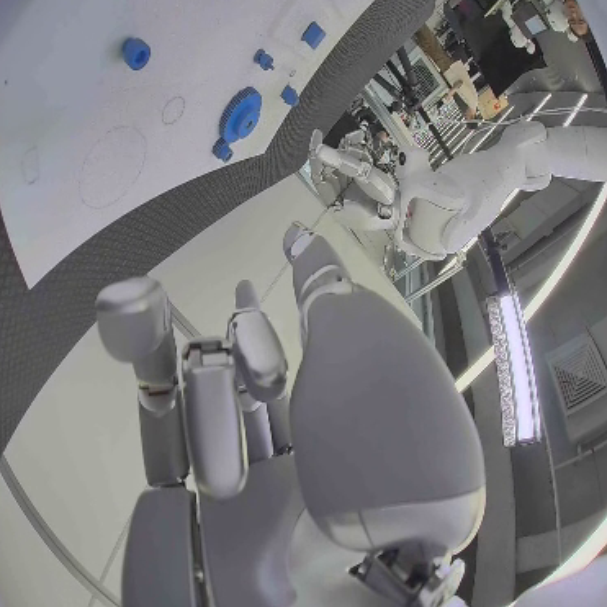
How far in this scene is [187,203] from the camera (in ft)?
0.936

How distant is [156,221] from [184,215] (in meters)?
0.062

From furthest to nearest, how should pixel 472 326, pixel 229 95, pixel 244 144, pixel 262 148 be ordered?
pixel 472 326 > pixel 262 148 > pixel 244 144 > pixel 229 95

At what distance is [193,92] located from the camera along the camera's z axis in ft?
0.493

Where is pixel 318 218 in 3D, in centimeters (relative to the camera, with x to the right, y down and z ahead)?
(7.2, -34.3, 108.0)

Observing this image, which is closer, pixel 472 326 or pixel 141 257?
pixel 141 257

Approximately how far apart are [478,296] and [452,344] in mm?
560

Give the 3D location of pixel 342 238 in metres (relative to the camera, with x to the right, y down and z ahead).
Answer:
(0.198, -0.269, 1.098)

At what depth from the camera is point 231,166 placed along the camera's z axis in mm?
326

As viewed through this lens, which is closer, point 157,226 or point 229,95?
point 229,95

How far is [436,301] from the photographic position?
239.6 centimetres

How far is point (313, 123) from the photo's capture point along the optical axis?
504 mm

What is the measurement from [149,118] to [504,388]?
0.786 m

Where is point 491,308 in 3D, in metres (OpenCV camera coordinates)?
(0.573, 0.003, 0.524)

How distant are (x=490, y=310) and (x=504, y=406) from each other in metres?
0.236

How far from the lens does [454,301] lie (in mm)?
2202

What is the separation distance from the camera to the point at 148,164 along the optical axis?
0.165 metres

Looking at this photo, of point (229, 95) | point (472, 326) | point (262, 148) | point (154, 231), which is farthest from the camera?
point (472, 326)

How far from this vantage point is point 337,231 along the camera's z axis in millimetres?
1092

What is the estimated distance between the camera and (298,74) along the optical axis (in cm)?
26.1

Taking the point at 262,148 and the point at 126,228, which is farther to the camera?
the point at 262,148

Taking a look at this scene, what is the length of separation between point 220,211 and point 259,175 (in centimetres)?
12.3

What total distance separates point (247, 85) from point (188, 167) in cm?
10.2
